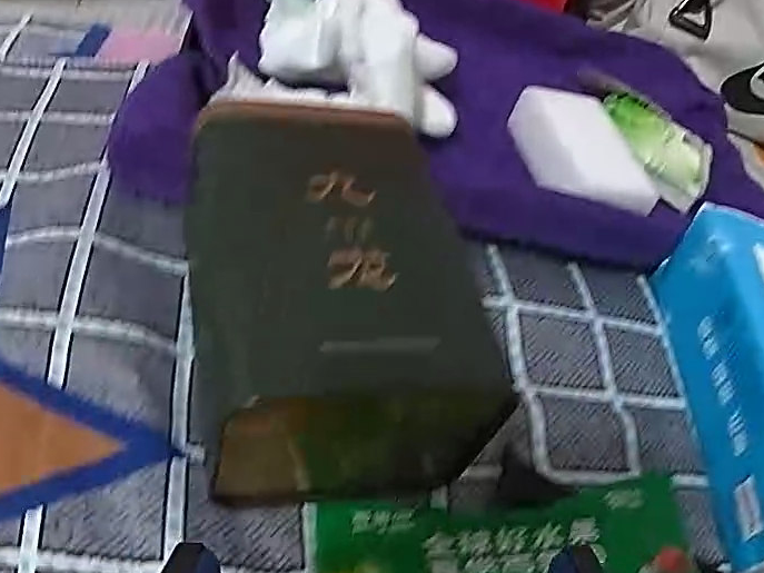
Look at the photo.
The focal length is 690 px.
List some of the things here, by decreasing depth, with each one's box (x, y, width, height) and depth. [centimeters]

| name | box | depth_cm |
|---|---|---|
| green snack packet | [602, 83, 110, 130] | 35.6 |
| dark green box | [187, 101, 329, 403] | 16.8 |

